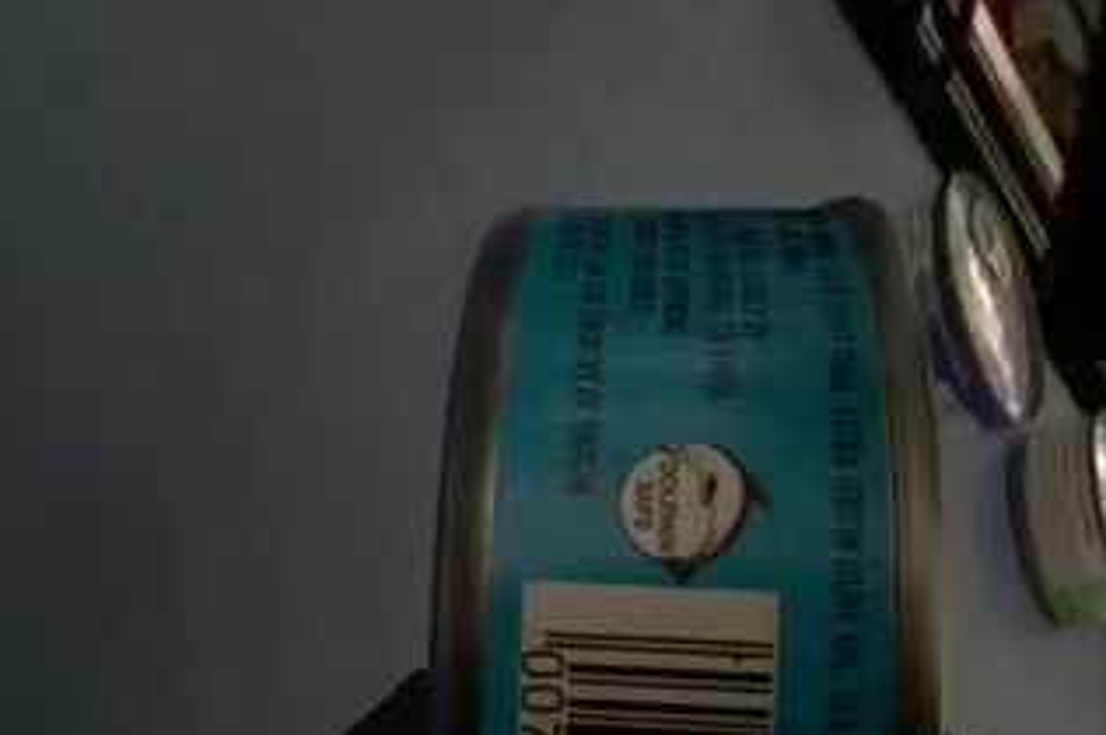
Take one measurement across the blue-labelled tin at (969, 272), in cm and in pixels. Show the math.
Real span ≈ 8.2 cm
Opposite edges: (945, 175), (1008, 426)
Span in the image = √((1008 − 945)² + (426 − 175)²) = 259 px
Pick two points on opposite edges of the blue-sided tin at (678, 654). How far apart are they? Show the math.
Real span ≈ 3.4 cm
Opposite edges: (435, 658), (935, 651)
Span in the image = √((935 − 435)² + (658 − 651)²) = 500 px
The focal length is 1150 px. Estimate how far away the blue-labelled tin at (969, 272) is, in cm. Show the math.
Depth = focal length × real span / span in the image = 1150 × 8.2 / 259 = 36.4 cm
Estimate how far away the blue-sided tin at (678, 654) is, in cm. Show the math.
Depth = focal length × real span / span in the image = 1150 × 3.4 / 500 = 7.8 cm
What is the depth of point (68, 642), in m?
0.142
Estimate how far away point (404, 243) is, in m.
0.205
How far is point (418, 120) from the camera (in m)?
0.215
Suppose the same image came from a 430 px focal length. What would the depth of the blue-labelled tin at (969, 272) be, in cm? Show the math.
Depth = focal length × real span / span in the image = 430 × 8.2 / 259 = 13.6 cm
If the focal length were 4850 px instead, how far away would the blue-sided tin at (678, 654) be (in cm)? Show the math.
Depth = focal length × real span / span in the image = 4850 × 3.4 / 500 = 33.0 cm
